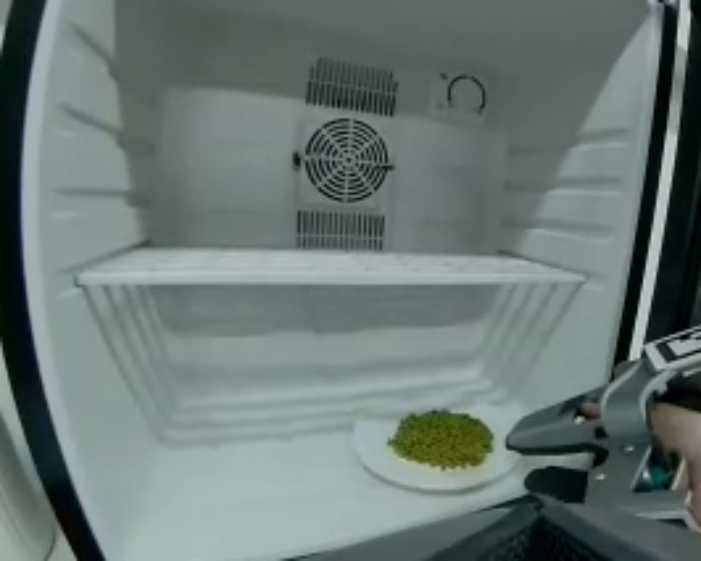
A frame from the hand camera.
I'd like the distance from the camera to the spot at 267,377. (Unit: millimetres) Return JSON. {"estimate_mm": 442}
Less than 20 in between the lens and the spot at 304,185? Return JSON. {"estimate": true}
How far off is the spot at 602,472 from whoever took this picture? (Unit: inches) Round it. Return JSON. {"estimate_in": 6}
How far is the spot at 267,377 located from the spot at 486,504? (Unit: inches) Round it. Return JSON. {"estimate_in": 10}
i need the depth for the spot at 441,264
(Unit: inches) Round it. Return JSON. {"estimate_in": 12}
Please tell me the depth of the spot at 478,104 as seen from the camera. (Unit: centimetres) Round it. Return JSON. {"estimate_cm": 42}
